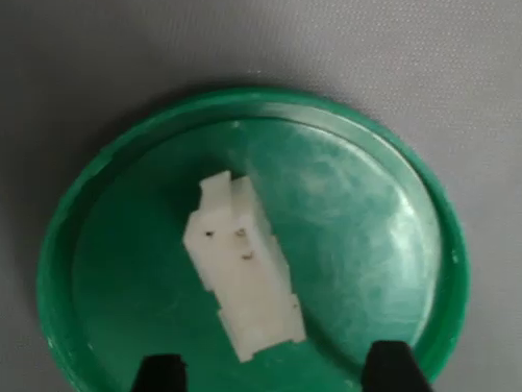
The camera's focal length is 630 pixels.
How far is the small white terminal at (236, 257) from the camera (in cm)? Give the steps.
Actual size ~ 3.3 cm
Endpoints: (203, 179), (274, 345)
Apparent size = sqrt((274 - 203)**2 + (345 - 179)**2) = 181 px
Distance from the camera = focal length * actual size / apparent size = 630 * 3.3 / 181 = 11.5 cm
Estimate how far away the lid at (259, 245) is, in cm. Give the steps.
Actual size ~ 8.5 cm
Endpoints: (44, 245), (464, 245)
Apparent size = 464 - 44 = 420 px
Distance from the camera = focal length * actual size / apparent size = 630 * 8.5 / 420 = 12.8 cm
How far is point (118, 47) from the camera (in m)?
0.122
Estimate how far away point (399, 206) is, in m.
0.130
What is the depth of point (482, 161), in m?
0.132
